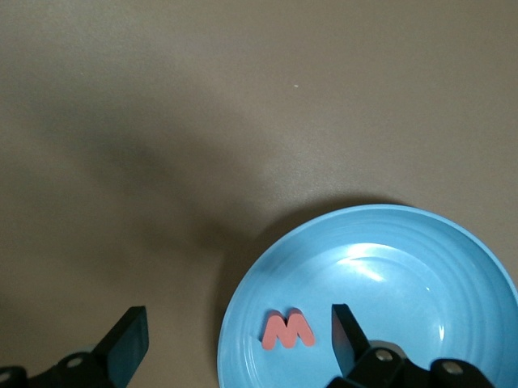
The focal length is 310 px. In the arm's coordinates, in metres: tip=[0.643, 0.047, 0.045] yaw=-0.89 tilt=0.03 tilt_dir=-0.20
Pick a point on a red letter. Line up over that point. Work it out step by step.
Red letter: pixel (278, 329)
Spot straight below the gripper: (241, 290)
Gap right in the picture: about 0.024 m
Gap up in the picture: about -0.035 m
Picture right, in the arm's axes = (cos(yaw), sin(yaw)) = (cos(-0.89), sin(-0.89)) = (0.629, -0.777)
Picture up, in the arm's axes = (-sin(yaw), cos(yaw)) = (0.777, 0.629)
Move = gap right * picture right + gap up * picture up = 0.024 * (0.629, -0.777) + (-0.035) * (0.777, 0.629) = (-0.012, -0.041) m
New position = tip + move = (0.643, 0.047) + (-0.012, -0.041) = (0.631, 0.006) m
Distance to move = sqrt((-0.012)^2 + (-0.041)^2) = 0.043 m
Lined up before moving (within 0.02 m)? 0.043 >= 0.02, so no
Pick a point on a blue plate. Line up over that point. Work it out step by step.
Blue plate: pixel (423, 287)
Spot straight below the gripper: (241, 290)
Gap right in the picture: about 0.126 m
Gap up in the picture: about -0.010 m
Picture right, in the arm's axes = (cos(yaw), sin(yaw)) = (cos(-0.89), sin(-0.89)) = (0.629, -0.777)
Picture up, in the arm's axes = (-sin(yaw), cos(yaw)) = (0.777, 0.629)
Move = gap right * picture right + gap up * picture up = 0.126 * (0.629, -0.777) + (-0.010) * (0.777, 0.629) = (0.071, -0.104) m
New position = tip + move = (0.643, 0.047) + (0.071, -0.104) = (0.714, -0.057) m
Distance to move = sqrt(0.071^2 + (-0.104)^2) = 0.126 m
Lined up before moving (within 0.02 m)? 0.126 >= 0.02, so no
